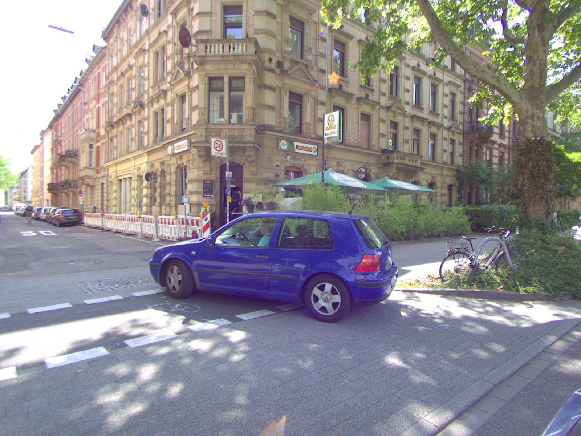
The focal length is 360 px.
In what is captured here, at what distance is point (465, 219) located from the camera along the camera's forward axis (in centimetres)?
1889

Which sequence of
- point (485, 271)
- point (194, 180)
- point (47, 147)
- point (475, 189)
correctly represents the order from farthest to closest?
point (47, 147) > point (475, 189) > point (194, 180) > point (485, 271)

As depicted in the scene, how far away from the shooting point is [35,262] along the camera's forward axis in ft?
32.5

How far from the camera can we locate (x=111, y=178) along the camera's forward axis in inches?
1242

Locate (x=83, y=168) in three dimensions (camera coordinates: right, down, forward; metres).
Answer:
(-20.39, -4.73, 35.84)

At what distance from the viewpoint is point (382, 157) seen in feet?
77.6

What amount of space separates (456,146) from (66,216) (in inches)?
1305

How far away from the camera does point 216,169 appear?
1795 cm

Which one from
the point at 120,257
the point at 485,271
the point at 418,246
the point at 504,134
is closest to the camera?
the point at 485,271

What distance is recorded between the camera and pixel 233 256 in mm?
5320

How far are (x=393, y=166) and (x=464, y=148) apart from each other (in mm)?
11979

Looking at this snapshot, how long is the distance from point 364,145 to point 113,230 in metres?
16.3

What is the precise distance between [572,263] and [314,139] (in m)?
14.1

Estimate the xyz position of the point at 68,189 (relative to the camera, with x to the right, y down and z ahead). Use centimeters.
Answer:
(-2692, -336, 4426)

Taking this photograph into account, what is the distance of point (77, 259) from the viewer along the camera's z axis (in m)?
10.5

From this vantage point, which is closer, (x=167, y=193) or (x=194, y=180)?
(x=194, y=180)

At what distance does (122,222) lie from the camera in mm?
20134

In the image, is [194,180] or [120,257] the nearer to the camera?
[120,257]

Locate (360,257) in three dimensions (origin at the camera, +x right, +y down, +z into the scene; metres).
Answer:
(0.90, 0.49, 4.61)

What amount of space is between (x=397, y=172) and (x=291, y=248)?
853 inches

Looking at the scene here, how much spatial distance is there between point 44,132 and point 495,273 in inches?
3179

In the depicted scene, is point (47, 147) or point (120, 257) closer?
point (120, 257)

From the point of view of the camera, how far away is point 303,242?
5.36 metres
